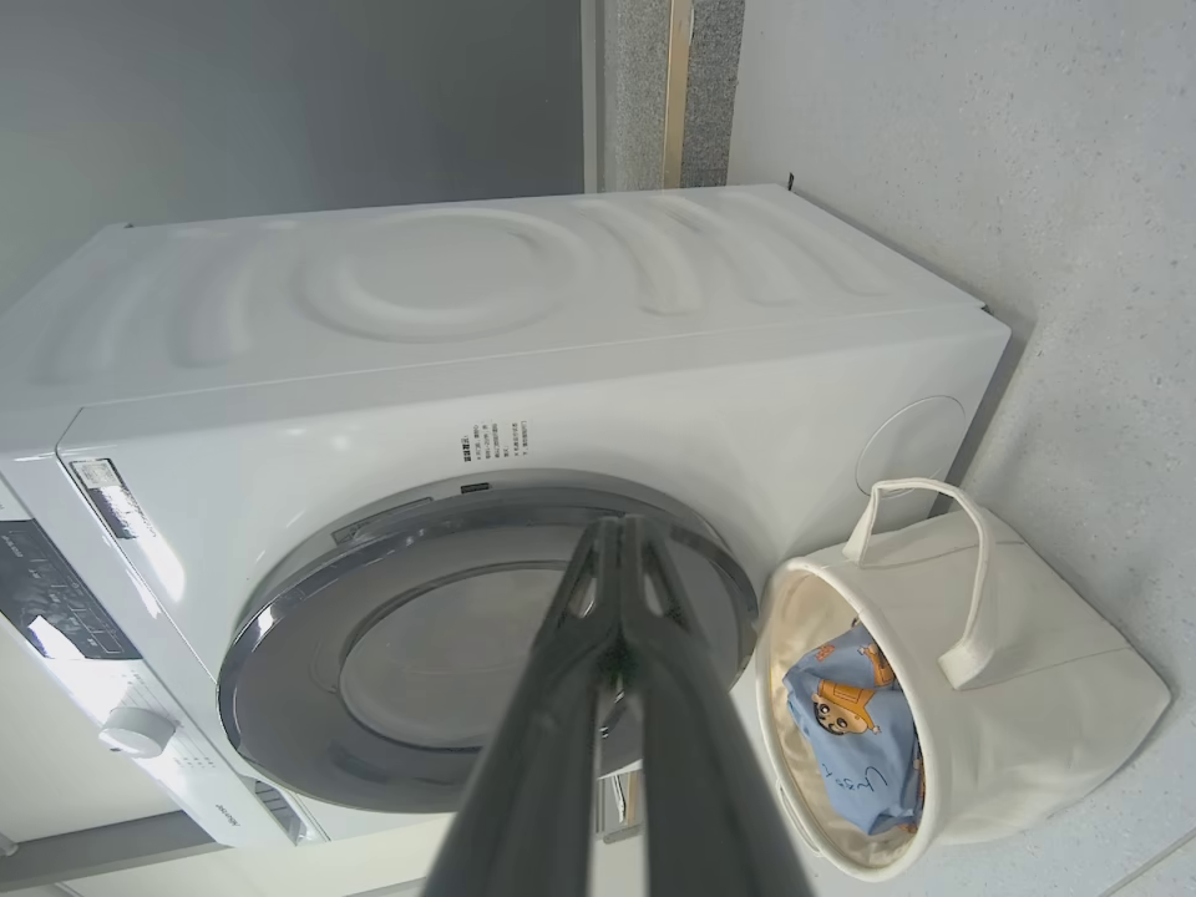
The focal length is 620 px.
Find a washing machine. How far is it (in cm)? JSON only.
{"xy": [262, 462], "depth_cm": 40.4}
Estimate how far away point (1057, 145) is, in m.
0.486
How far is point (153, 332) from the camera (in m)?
0.469
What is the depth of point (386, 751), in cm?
63.7
